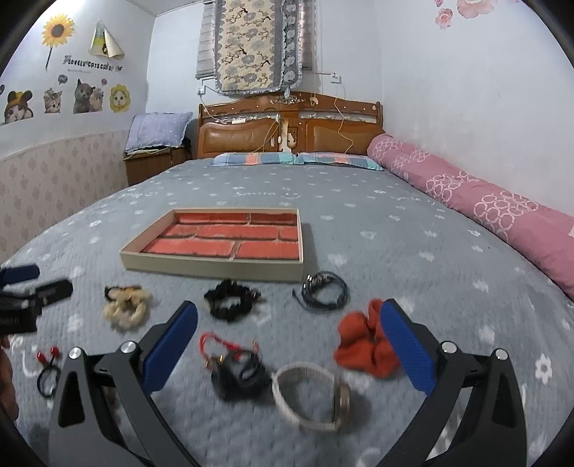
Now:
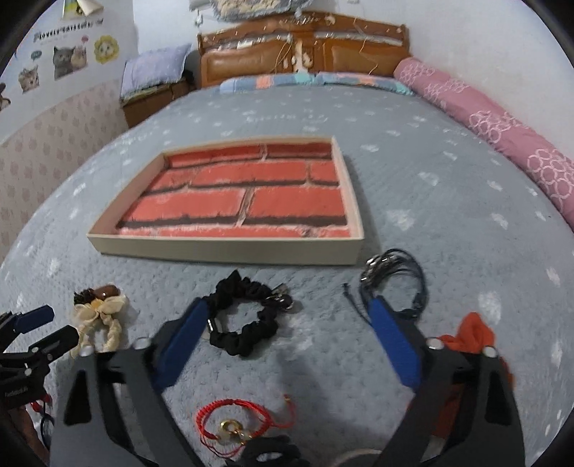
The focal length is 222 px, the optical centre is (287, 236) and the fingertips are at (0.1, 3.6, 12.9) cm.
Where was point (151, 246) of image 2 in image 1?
[173, 263]
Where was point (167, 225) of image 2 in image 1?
[180, 257]
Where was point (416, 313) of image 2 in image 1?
[339, 305]
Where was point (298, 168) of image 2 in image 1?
[271, 230]
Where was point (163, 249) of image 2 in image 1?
[179, 266]
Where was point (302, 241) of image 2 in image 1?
[268, 263]
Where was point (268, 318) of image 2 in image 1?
[246, 300]
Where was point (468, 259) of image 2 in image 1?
[386, 279]
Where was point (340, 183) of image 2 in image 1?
[298, 240]
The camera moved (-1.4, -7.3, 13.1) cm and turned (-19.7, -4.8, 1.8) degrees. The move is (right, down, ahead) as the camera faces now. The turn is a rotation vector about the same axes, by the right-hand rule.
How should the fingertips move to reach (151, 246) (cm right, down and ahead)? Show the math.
In image 1: (173, 263)
Lens distortion: too large to triangulate
Depth ≈ 19.5 cm
Right of the camera ≈ -13.9 cm
Down from the camera ≈ 1.0 cm
From the fingertips = (right, down, depth) - fingertips = (-13.9, 1.0, 19.5) - (0.1, 3.6, 12.9) = (-14.0, -2.6, 6.6) cm
If I closed now, would that point be between the fingertips? no
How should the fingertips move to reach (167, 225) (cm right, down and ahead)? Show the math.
In image 1: (180, 257)
Lens distortion: too large to triangulate
Depth ≈ 25.1 cm
Right of the camera ≈ -15.2 cm
Down from the camera ≈ -1.4 cm
From the fingertips = (right, down, depth) - fingertips = (-15.2, -1.4, 25.1) - (0.1, 3.6, 12.9) = (-15.3, -5.0, 12.2) cm
If I closed now, would that point be between the fingertips? no
